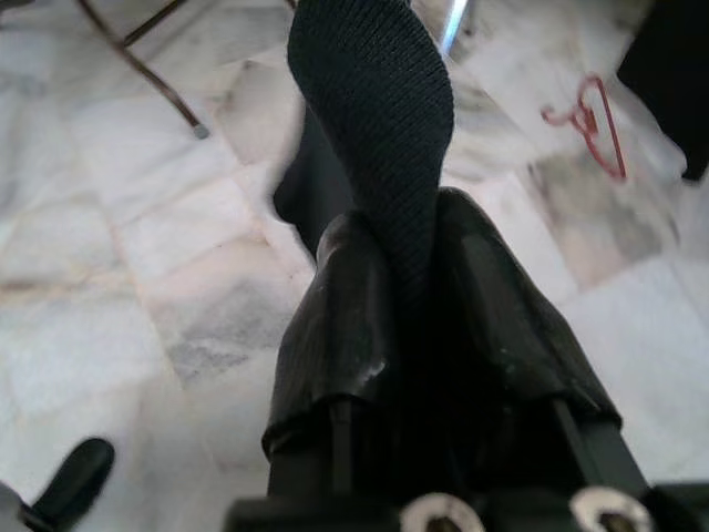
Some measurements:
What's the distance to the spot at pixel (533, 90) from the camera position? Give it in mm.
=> 1097 mm
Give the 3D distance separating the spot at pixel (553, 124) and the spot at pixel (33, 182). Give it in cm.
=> 112.6 cm
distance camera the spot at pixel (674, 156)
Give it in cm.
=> 101.4 cm
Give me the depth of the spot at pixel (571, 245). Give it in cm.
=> 88.0 cm
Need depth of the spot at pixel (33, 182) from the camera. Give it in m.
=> 0.880 m
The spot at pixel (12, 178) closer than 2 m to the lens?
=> yes
